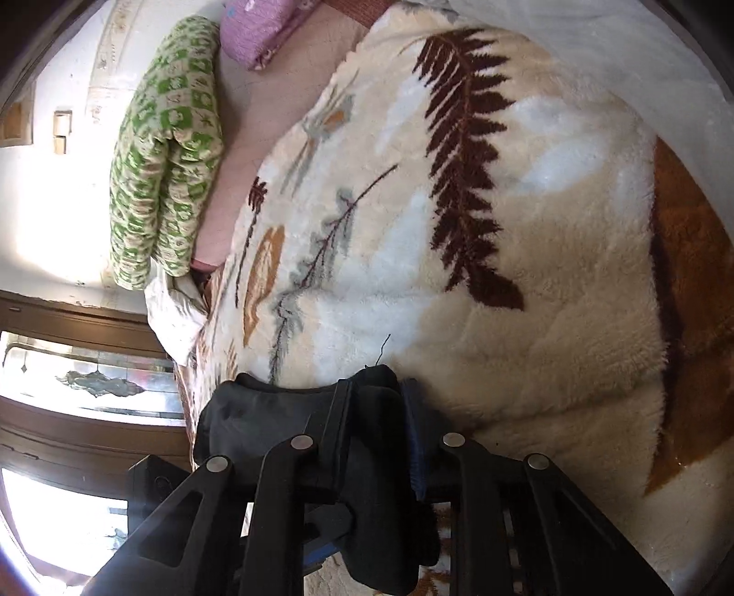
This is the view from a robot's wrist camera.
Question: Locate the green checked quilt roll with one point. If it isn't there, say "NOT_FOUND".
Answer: (x=160, y=156)

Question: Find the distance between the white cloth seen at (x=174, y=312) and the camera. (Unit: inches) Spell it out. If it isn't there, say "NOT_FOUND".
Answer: twenty-four inches

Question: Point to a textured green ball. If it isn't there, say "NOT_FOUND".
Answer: NOT_FOUND

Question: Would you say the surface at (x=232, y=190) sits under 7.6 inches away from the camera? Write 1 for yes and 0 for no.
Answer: 0

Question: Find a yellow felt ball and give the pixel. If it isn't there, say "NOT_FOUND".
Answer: NOT_FOUND

